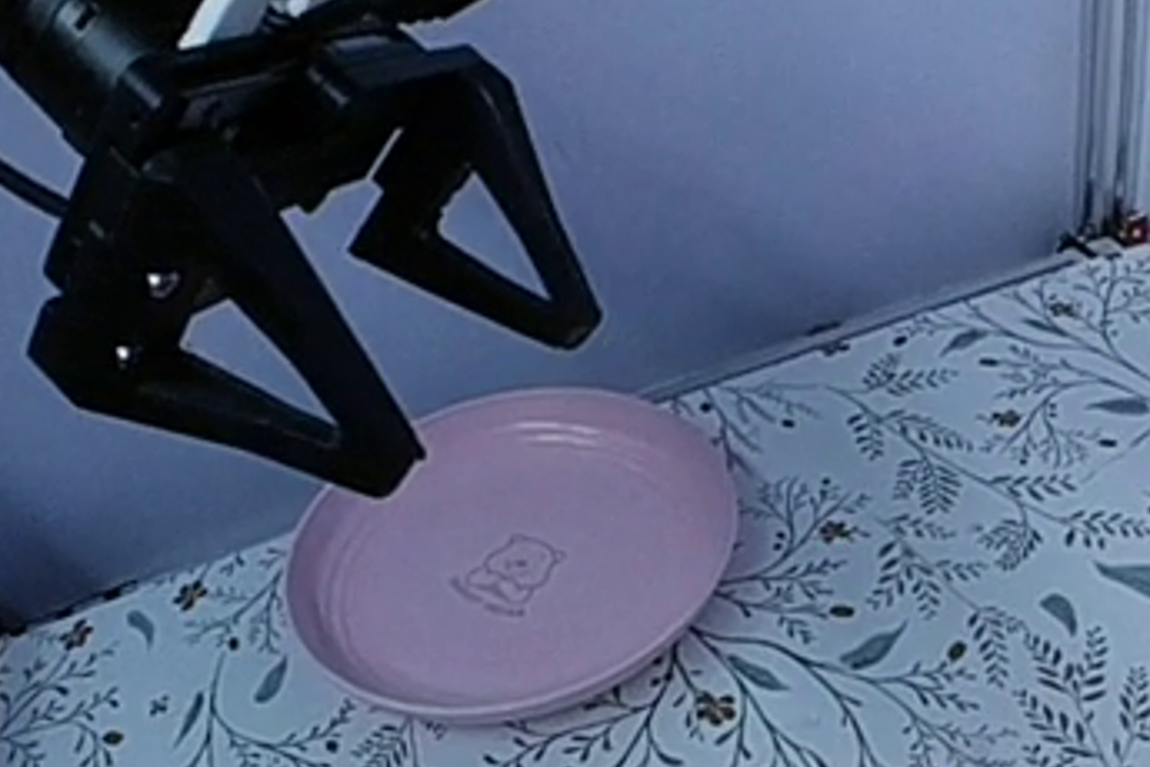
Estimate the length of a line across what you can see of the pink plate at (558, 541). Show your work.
True span ~ 19.5 cm
Edge pixels: (295, 629), (731, 483)
Span in the image = sqrt((731 - 295)**2 + (629 - 483)**2) = 460 px
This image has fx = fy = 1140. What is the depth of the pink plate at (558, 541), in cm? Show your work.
Distance = focal length * true span / span in the image = 1140 * 19.5 / 460 = 48.3 cm
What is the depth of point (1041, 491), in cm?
49.0
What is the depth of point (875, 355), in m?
0.585
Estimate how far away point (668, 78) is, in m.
0.551
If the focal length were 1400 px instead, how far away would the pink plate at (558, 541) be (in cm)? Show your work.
Distance = focal length * true span / span in the image = 1400 * 19.5 / 460 = 59.3 cm
